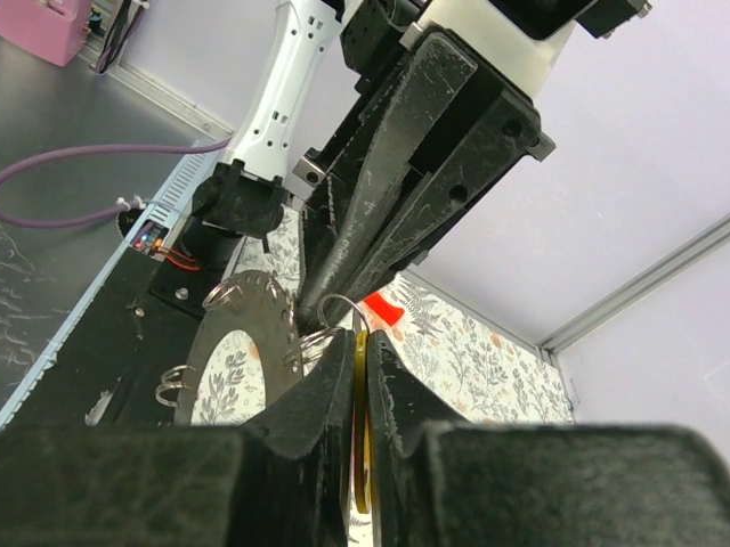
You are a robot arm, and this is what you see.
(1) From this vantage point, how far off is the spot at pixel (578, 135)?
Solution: 81 centimetres
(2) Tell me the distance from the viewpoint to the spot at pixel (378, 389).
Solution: 10 centimetres
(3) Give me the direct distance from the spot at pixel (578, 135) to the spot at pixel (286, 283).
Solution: 53 centimetres
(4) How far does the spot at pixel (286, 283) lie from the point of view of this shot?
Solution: 69 centimetres
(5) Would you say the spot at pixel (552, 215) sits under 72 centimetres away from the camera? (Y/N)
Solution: N
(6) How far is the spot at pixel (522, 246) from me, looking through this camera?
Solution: 96 centimetres
